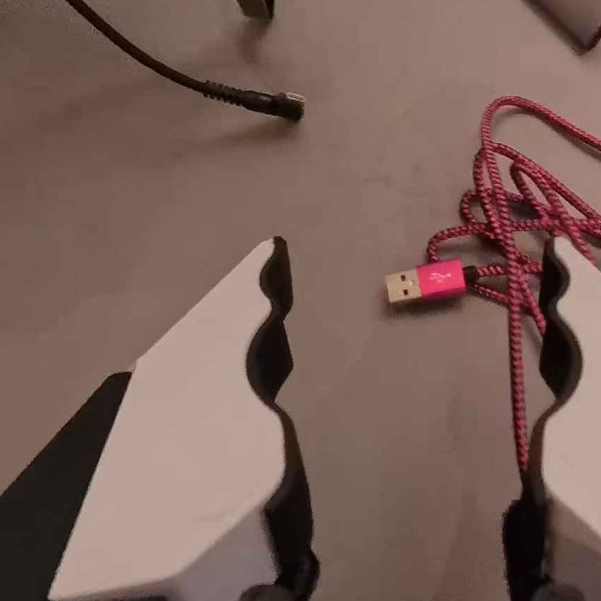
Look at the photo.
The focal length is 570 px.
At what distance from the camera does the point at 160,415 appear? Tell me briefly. The camera is separated from the point at 160,415 by 88 millimeters.
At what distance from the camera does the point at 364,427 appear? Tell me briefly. The camera is separated from the point at 364,427 by 205 millimeters.
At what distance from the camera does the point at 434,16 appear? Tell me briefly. The camera is separated from the point at 434,16 by 249 millimeters.
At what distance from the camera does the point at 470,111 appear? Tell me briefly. The camera is separated from the point at 470,111 by 230 millimeters.
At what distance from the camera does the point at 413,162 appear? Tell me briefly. The camera is separated from the point at 413,162 by 231 millimeters.
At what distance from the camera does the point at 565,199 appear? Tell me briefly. The camera is separated from the point at 565,199 by 199 millimeters.
